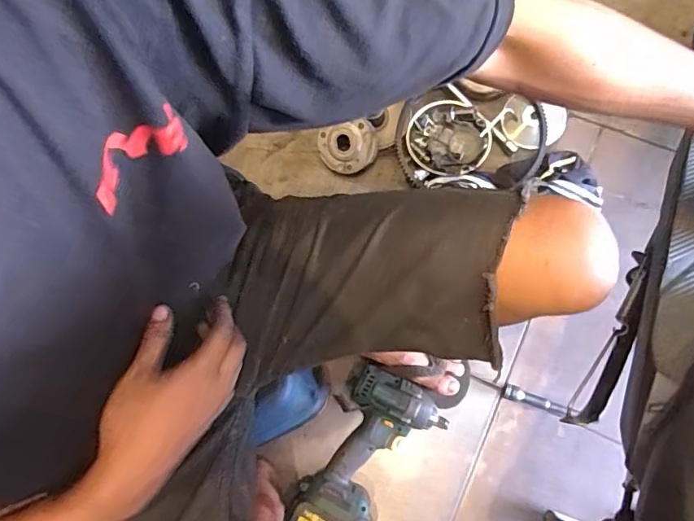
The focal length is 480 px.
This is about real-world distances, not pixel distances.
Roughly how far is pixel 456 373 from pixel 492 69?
0.517 m

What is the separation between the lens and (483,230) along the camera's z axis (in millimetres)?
403

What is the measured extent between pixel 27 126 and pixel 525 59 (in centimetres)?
30.7

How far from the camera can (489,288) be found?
15.33 inches

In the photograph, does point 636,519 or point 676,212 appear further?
point 676,212

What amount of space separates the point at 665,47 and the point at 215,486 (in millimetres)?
533

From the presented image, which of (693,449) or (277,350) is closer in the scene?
(693,449)

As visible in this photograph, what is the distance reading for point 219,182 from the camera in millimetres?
350

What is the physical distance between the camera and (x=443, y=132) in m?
0.862

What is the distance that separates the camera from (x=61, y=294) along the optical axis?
0.272 metres

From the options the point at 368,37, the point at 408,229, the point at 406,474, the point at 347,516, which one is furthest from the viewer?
the point at 406,474

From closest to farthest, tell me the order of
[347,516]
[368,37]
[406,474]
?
[368,37]
[347,516]
[406,474]

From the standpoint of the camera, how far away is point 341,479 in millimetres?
689

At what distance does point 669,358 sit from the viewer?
0.402 m

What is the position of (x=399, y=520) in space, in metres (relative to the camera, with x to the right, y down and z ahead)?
(0.082, 0.395, 0.726)

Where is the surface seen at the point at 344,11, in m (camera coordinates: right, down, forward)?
(-0.001, -0.139, 0.269)

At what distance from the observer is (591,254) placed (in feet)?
1.209

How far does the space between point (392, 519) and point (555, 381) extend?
34.5cm

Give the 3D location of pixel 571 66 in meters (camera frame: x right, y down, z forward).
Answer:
(0.162, -0.140, 0.334)

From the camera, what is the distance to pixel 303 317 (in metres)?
0.478

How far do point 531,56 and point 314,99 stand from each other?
0.162 m

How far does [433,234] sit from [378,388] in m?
0.357

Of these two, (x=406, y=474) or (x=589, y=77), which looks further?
(x=406, y=474)
